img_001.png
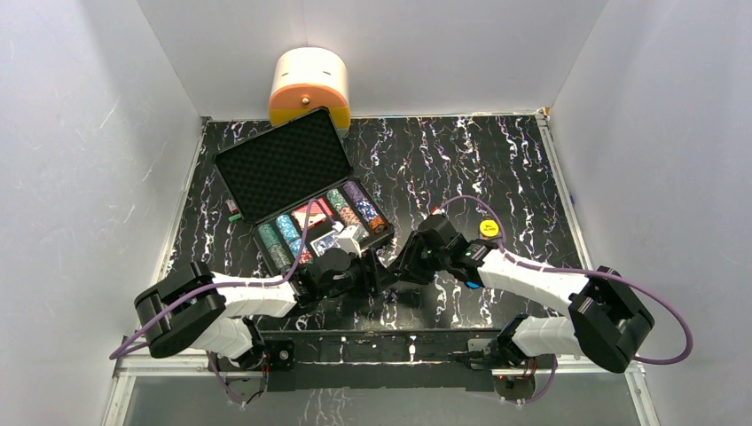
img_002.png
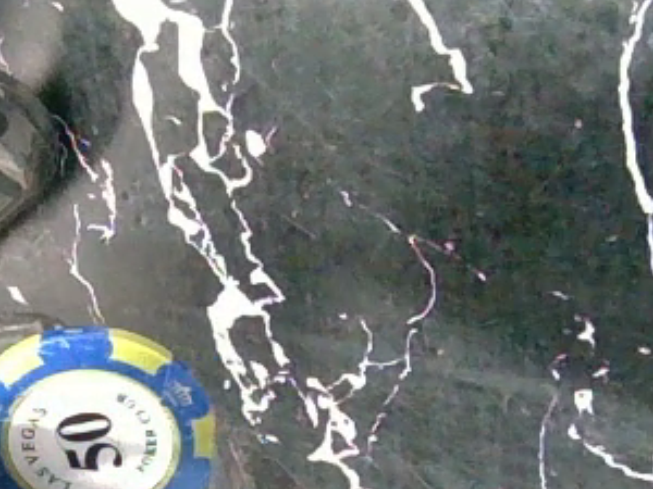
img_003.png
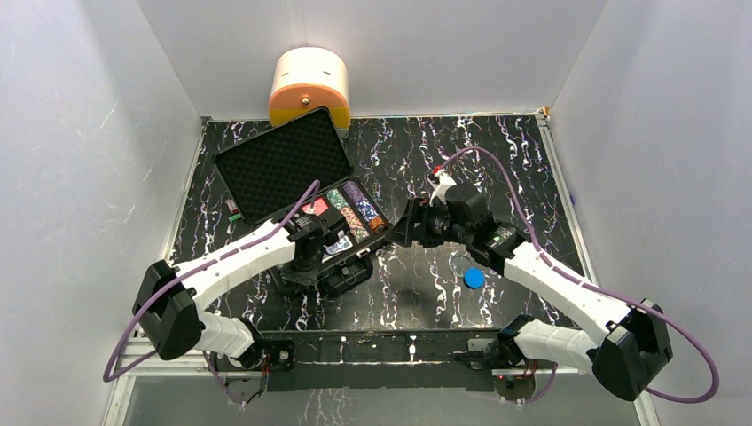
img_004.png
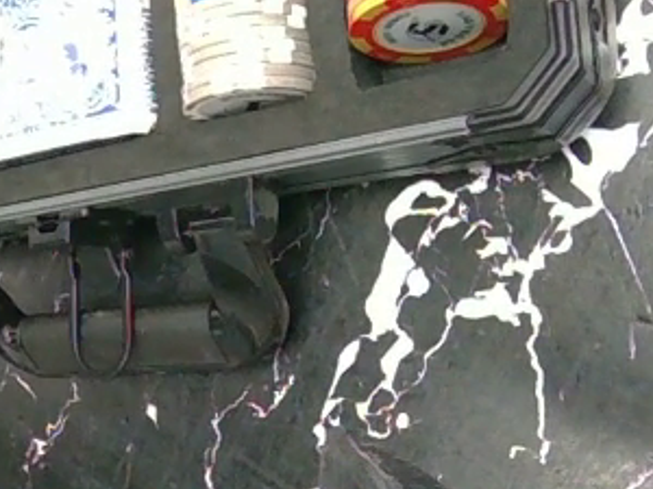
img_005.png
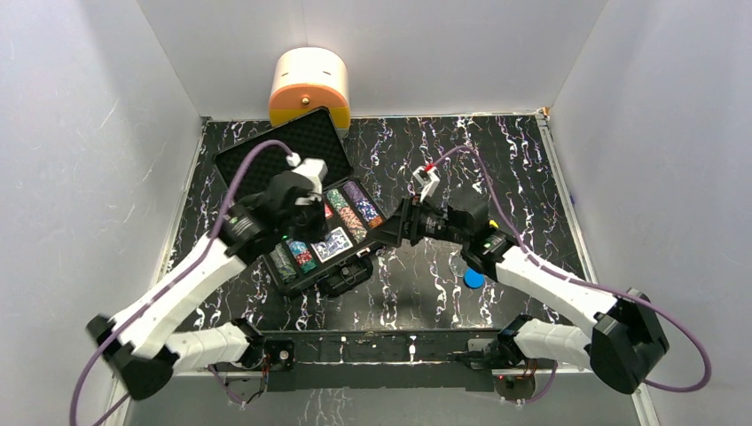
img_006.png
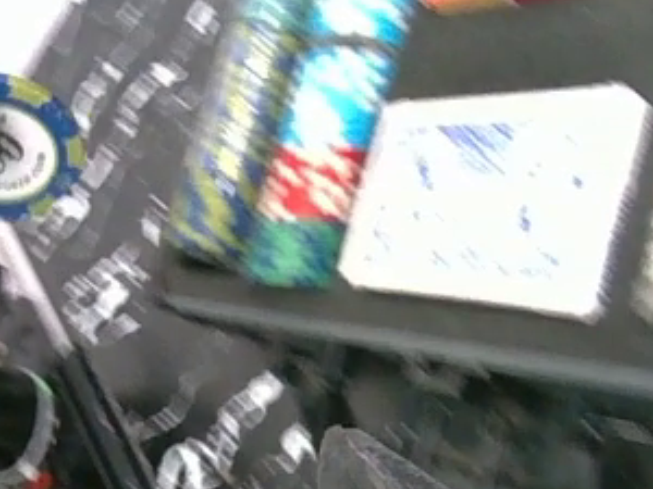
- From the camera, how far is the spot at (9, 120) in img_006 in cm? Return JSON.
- {"value_cm": 20.5}
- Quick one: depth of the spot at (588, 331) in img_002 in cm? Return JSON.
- {"value_cm": 16.2}
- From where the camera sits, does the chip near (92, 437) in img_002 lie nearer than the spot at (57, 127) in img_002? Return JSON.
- {"value": true}
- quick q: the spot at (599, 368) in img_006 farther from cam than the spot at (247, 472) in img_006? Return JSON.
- {"value": false}
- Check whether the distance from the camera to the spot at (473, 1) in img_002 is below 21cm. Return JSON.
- {"value": true}
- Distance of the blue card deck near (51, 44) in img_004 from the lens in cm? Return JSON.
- {"value_cm": 30.0}
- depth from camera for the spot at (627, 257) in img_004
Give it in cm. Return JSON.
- {"value_cm": 27.7}
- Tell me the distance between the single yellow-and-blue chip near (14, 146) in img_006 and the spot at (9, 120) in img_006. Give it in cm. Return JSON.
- {"value_cm": 0.6}
